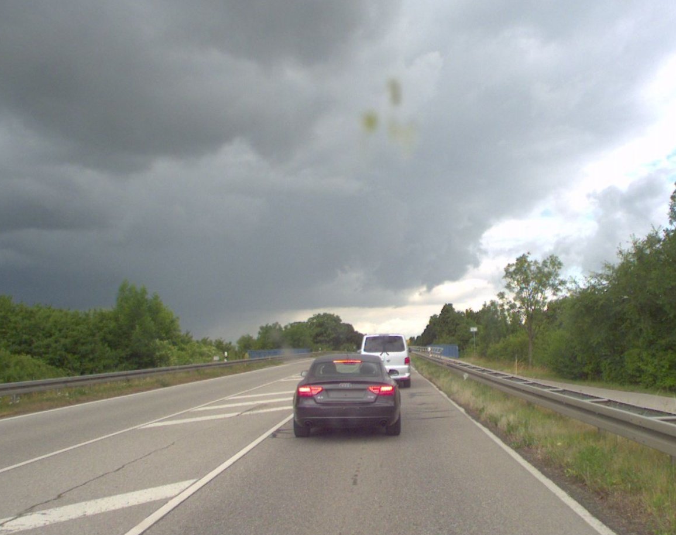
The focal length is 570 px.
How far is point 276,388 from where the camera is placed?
21243 mm

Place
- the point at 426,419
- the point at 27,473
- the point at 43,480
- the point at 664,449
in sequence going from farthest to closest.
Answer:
the point at 426,419 → the point at 27,473 → the point at 43,480 → the point at 664,449

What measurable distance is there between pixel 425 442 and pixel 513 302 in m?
22.5

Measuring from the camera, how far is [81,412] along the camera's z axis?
14553 millimetres

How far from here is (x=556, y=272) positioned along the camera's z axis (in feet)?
96.8

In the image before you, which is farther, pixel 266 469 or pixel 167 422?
pixel 167 422

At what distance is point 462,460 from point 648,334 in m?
13.3

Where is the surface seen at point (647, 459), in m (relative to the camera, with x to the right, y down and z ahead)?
(3.27, 1.99, 5.57)

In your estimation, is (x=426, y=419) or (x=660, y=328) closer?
(x=426, y=419)

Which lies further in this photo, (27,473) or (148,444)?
(148,444)

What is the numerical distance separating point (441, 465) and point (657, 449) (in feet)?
8.69

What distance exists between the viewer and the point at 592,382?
1876 centimetres

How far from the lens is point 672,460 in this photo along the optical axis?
5.33m

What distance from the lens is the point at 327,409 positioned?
28.4ft

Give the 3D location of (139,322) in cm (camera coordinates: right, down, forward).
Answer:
(-1038, 299, 3065)

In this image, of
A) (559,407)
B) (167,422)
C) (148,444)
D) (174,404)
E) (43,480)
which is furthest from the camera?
(174,404)

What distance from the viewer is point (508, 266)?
30991 millimetres

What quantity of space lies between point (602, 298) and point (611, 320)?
111 centimetres

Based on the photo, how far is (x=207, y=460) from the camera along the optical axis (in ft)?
24.9

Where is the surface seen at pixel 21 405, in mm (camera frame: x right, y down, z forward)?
(-8159, 3585, 15039)

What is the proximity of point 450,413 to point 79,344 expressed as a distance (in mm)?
21438

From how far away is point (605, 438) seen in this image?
7059mm

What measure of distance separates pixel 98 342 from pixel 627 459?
2751cm
